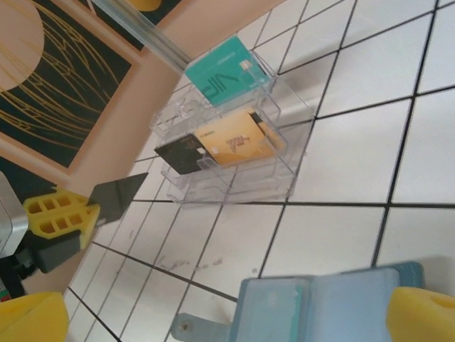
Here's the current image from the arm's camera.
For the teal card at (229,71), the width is 50 mm.
